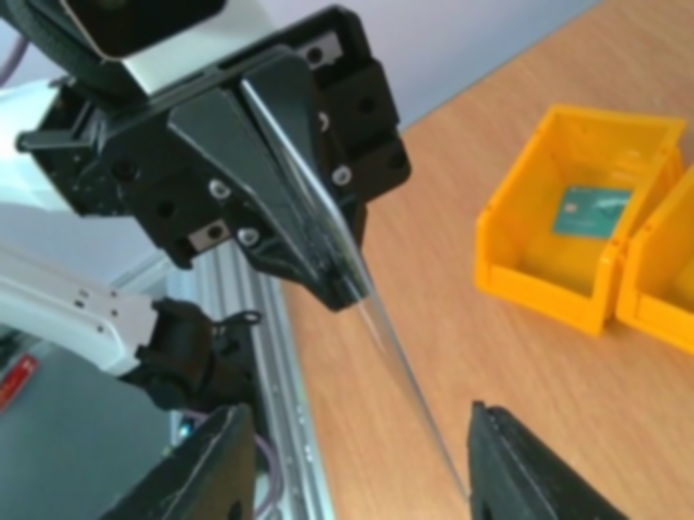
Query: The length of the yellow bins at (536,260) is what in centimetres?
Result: 18.2 cm
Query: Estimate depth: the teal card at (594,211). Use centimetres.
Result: 52.6 cm
